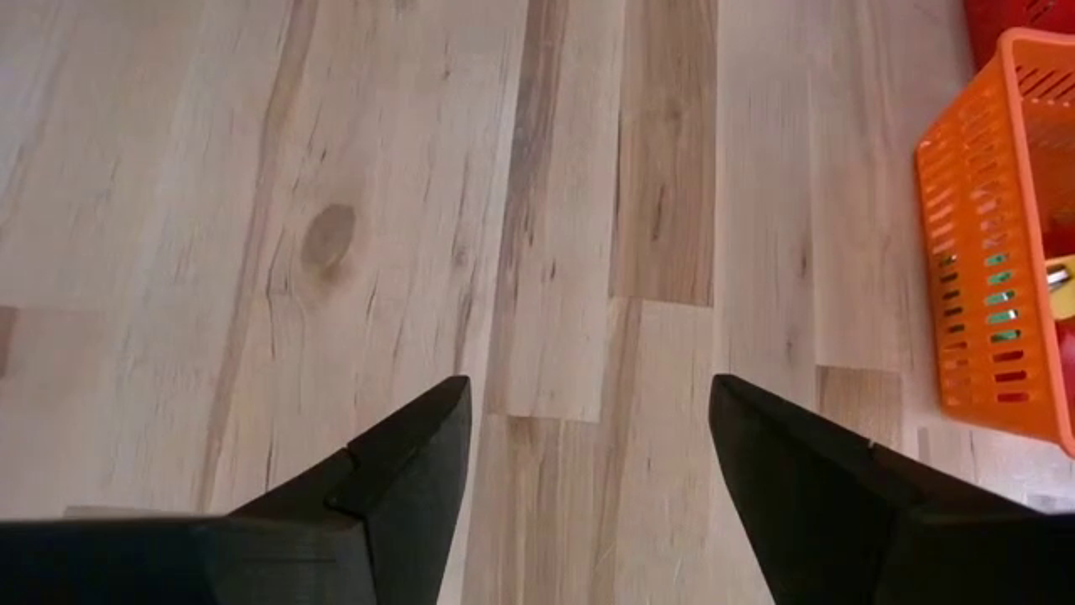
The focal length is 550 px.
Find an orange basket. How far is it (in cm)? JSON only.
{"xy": [995, 157], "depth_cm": 19.9}
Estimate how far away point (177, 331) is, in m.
0.19
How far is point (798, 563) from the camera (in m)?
0.08
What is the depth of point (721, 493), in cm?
20.4
